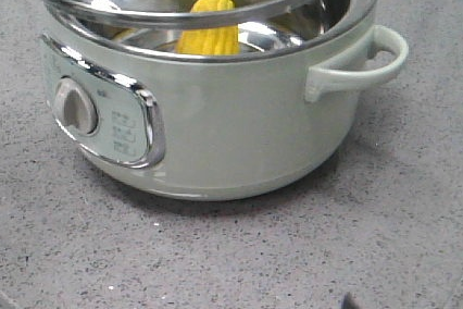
Counting the knob and the corn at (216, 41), how many lie further right in the image than the corn: none or one?
None

If this image were projected onto a see-through screen, is the knob on the left or right for viewers on the projector's side?
Left

